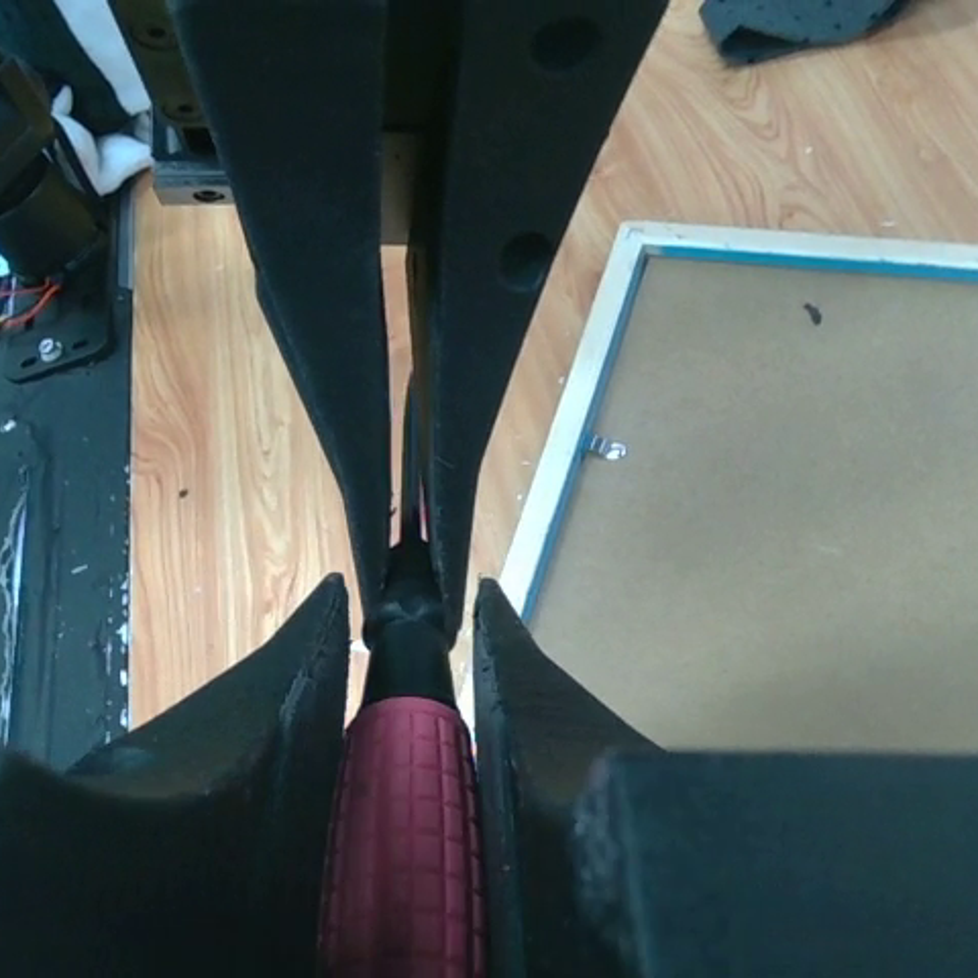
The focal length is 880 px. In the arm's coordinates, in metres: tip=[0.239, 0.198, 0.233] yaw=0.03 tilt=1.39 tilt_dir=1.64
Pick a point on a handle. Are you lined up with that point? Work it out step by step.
Handle: pixel (402, 911)
Going straight down, the gripper lands at: (561, 812)
Offset right in the picture ≈ 0.007 m (measured in the arm's xy plane; from this camera angle, the point appears left of the landing spot)
Offset up in the picture ≈ -0.050 m
Picture right, in the arm's axes = (cos(yaw), sin(yaw)) = (cos(0.03), sin(0.03)) = (1.000, 0.030)
Picture up, in the arm's axes = (-sin(yaw), cos(yaw)) = (-0.030, 1.000)
Move = offset right * picture right + offset up * picture up = 0.007 * (1.000, 0.030) + (-0.050) * (-0.030, 1.000) = (0.009, -0.050) m
Target = tip + move = (0.239, 0.198) + (0.009, -0.050) = (0.248, 0.148) m
Length of the move = sqrt(0.009^2 + (-0.050)^2) = 0.051 m
Lined up (within 0.02 m)? 0.051 >= 0.02, so no
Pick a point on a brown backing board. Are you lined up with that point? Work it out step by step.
Brown backing board: pixel (942, 538)
Going straight down, the gripper lands at: (561, 812)
Offset right in the picture ≈ 0.154 m
Offset up in the picture ≈ 0.092 m
Picture right, in the arm's axes = (cos(yaw), sin(yaw)) = (cos(0.03), sin(0.03)) = (1.000, 0.030)
Picture up, in the arm's axes = (-sin(yaw), cos(yaw)) = (-0.030, 1.000)
Move = offset right * picture right + offset up * picture up = 0.154 * (1.000, 0.030) + 0.092 * (-0.030, 1.000) = (0.151, 0.097) m
Target = tip + move = (0.239, 0.198) + (0.151, 0.097) = (0.390, 0.295) m
Length of the move = sqrt(0.151^2 + 0.097^2) = 0.179 m
Lined up (within 0.02 m)? 0.179 >= 0.02, so no
